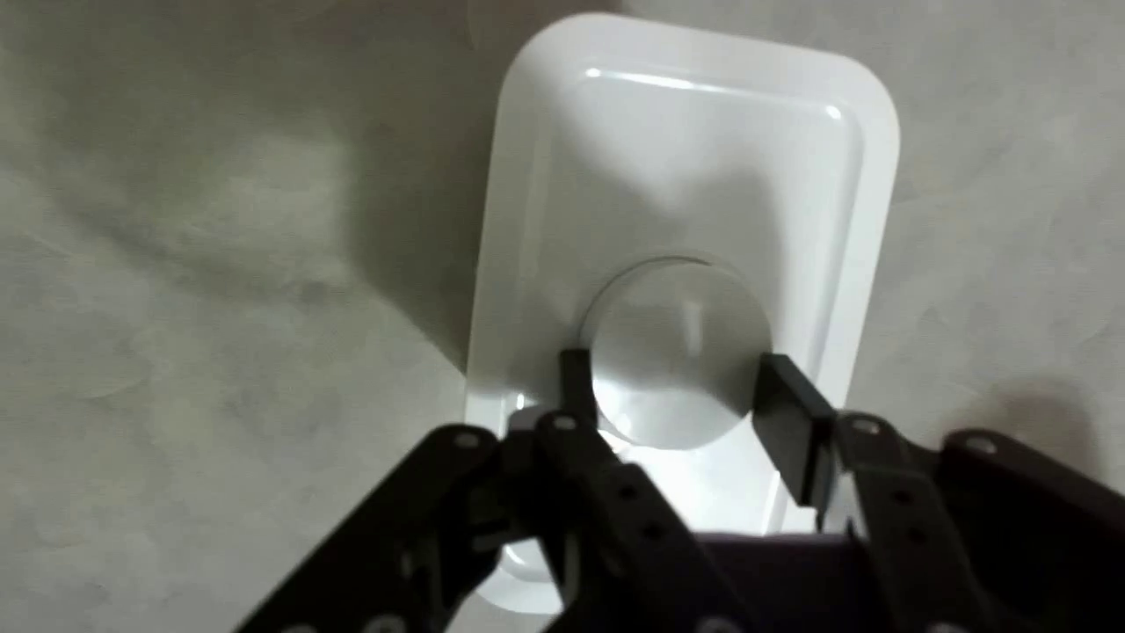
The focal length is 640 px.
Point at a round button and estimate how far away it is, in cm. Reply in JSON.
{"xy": [678, 341], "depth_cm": 15.9}
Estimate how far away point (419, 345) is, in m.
0.332
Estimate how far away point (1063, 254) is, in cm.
37.0
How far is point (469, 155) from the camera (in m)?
0.312
